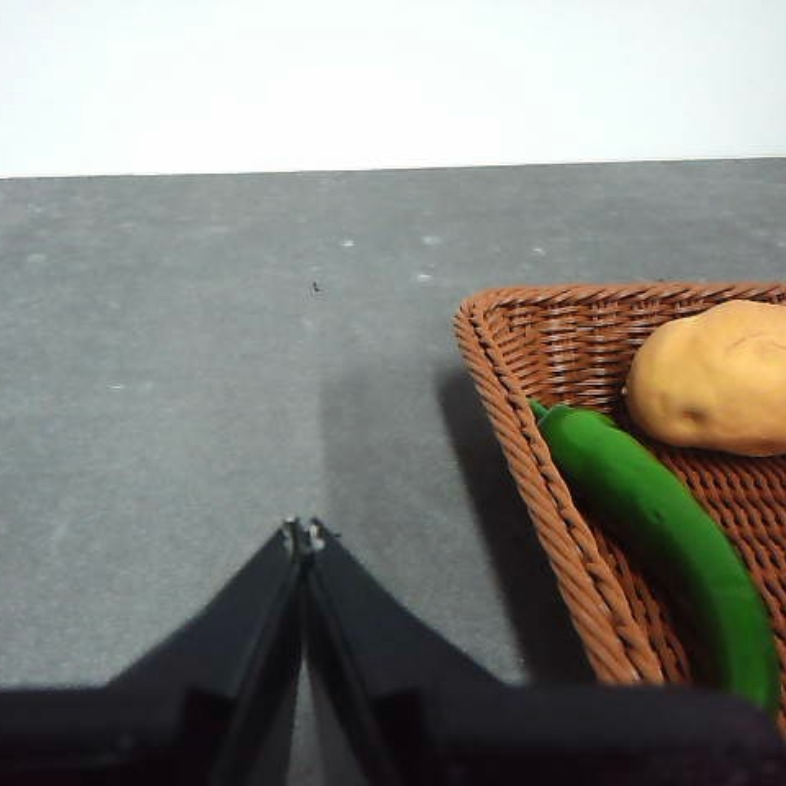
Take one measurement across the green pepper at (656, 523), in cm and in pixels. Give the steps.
Actual size ≈ 12.5 cm
Opposite edges: (576, 408), (779, 698)
Size in the image = √((779 - 576)² + (698 - 408)²) = 354 px
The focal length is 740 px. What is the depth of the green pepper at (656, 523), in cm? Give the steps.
Distance = focal length · actual size / size in the image = 740 · 12.5 / 354 = 26.1 cm
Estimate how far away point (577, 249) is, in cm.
56.6
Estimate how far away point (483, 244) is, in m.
0.579
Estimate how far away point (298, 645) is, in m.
0.117
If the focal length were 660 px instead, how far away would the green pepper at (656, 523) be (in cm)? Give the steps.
Distance = focal length · actual size / size in the image = 660 · 12.5 / 354 = 23.3 cm
